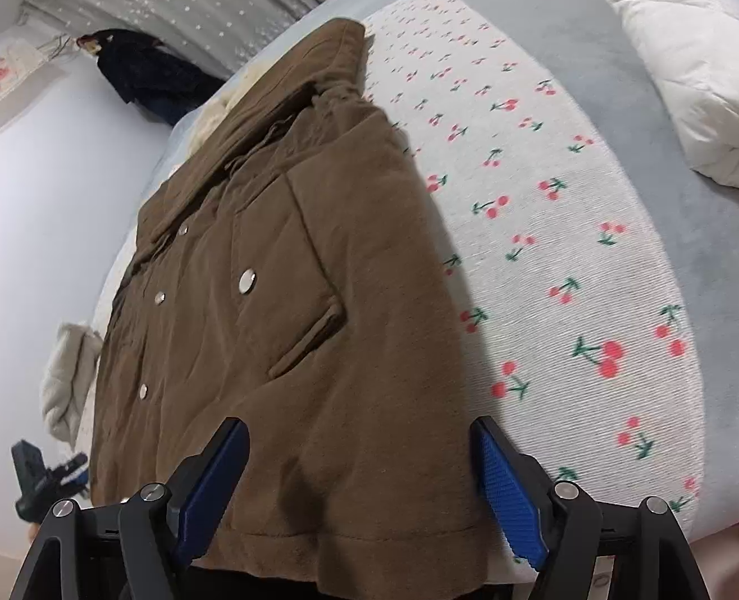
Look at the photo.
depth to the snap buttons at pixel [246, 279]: 20 centimetres
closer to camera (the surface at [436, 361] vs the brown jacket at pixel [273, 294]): The surface at [436, 361]
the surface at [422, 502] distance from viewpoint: 9 centimetres
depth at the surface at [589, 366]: 10 centimetres
